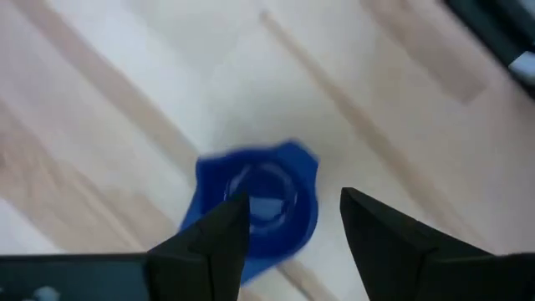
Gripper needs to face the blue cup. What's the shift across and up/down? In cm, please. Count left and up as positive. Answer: (1.0, 0.4)
